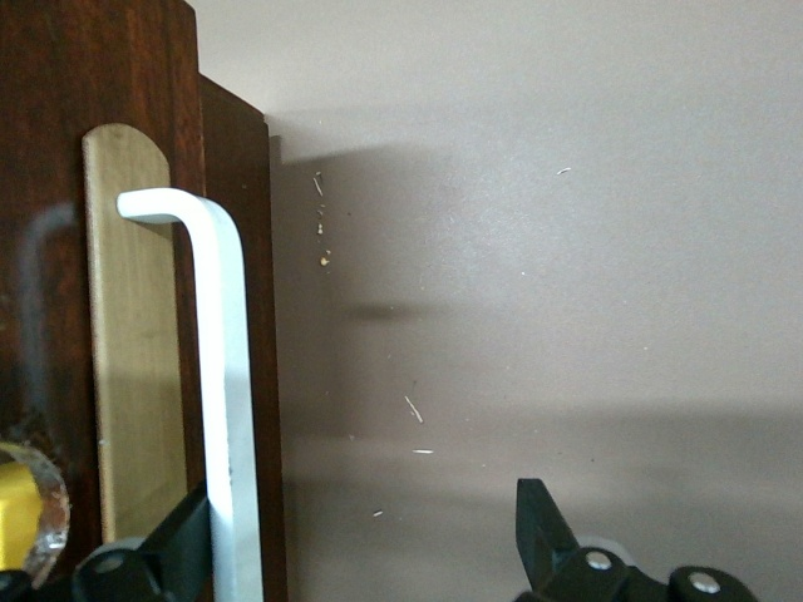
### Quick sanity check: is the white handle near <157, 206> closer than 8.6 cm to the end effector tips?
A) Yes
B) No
B) No

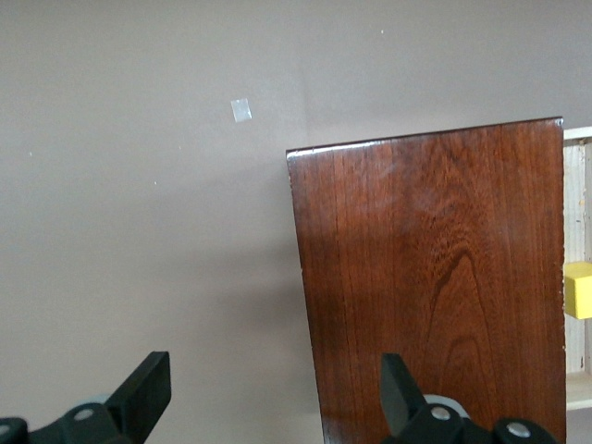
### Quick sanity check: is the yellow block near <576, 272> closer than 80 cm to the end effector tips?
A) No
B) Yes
B) Yes

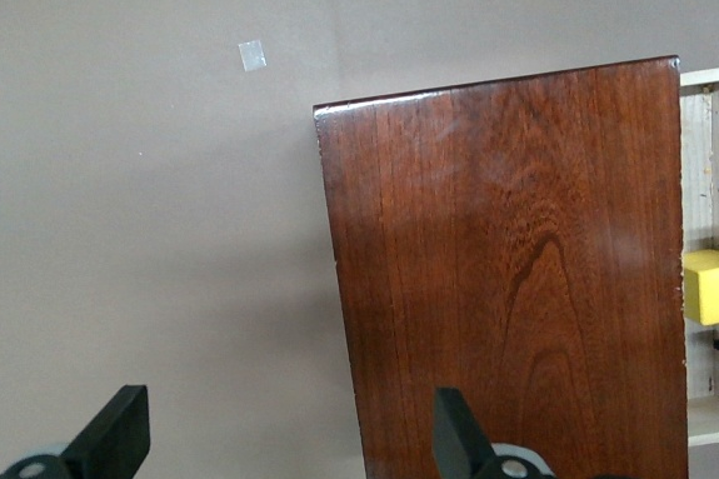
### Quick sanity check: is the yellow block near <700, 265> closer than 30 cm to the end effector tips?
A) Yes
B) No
B) No

